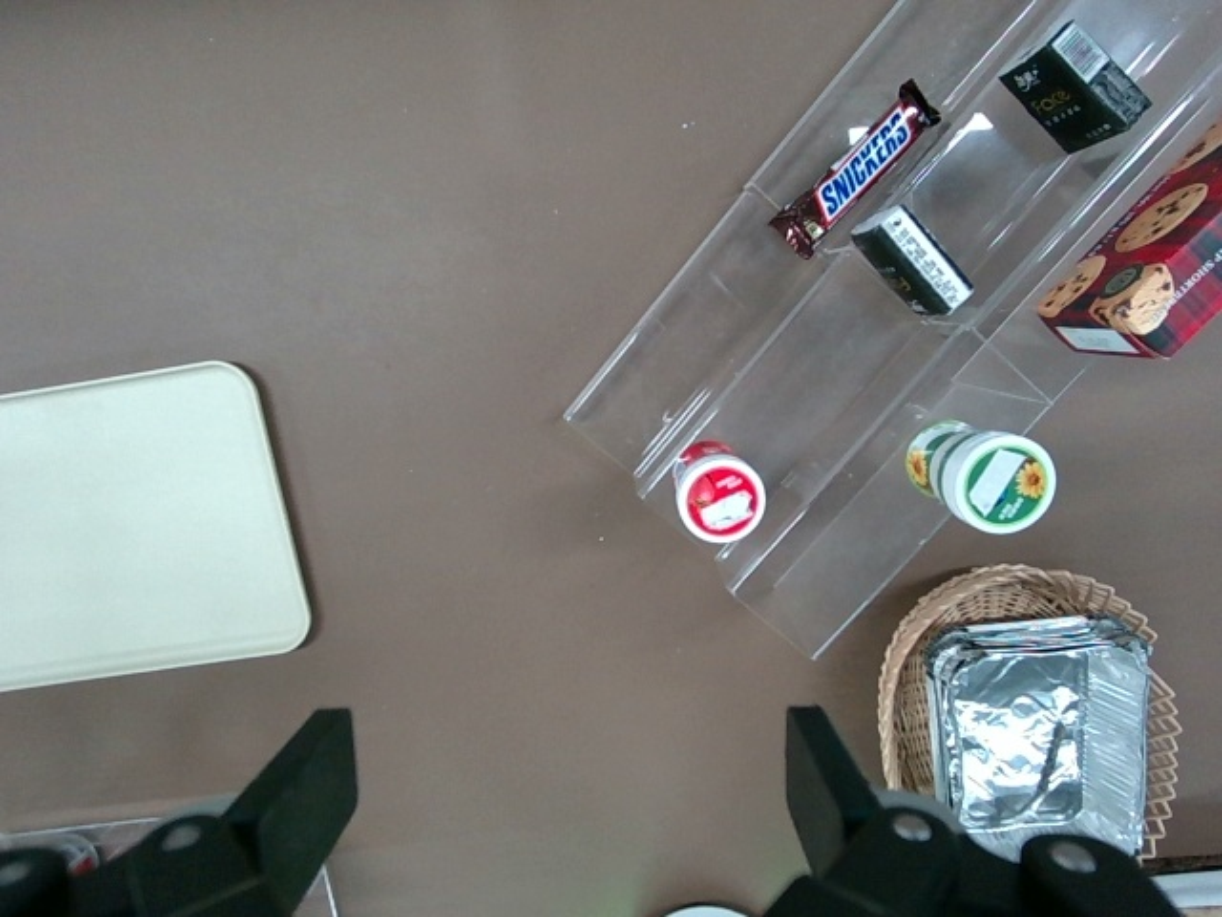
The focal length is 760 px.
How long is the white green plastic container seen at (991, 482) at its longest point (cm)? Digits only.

8.2

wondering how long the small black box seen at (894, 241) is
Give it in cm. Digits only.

7.1

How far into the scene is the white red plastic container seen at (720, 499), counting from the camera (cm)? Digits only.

41.4

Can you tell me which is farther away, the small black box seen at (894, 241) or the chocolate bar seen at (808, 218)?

chocolate bar

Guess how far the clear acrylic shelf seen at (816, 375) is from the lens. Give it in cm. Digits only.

60.7

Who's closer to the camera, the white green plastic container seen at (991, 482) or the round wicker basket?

white green plastic container

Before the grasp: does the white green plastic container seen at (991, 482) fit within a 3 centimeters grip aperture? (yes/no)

no

